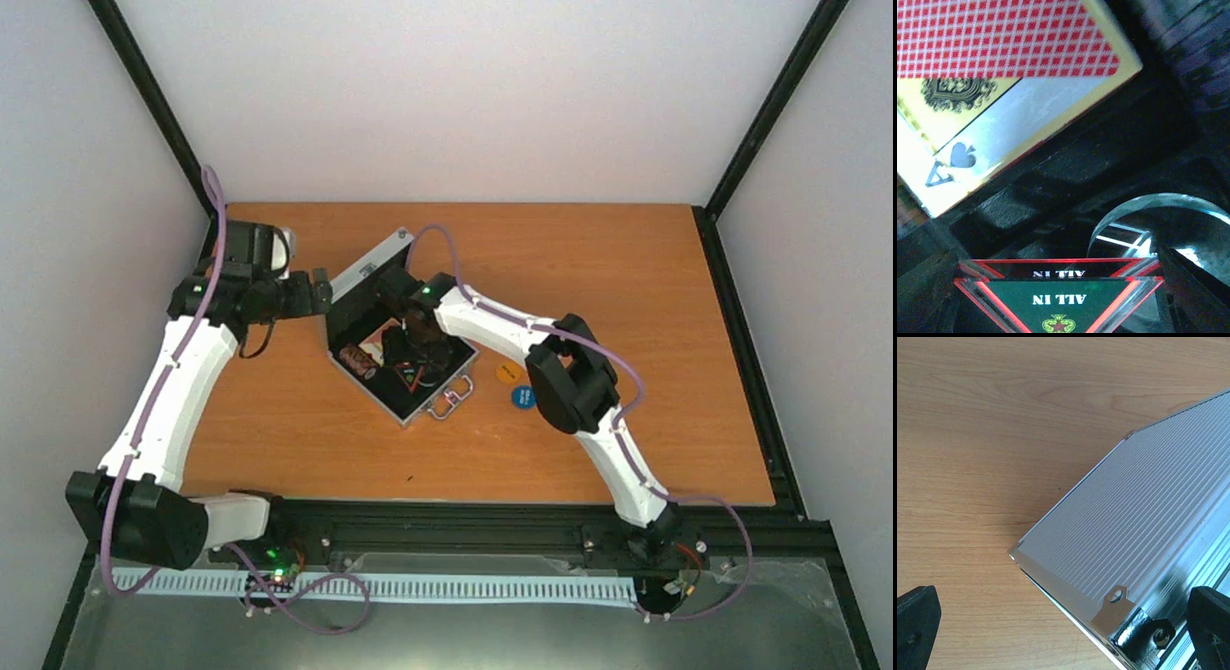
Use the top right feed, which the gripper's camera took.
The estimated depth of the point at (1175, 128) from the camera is 0.09m.
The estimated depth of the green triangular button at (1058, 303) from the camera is 0.08m.
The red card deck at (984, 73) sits 0.08m from the camera.
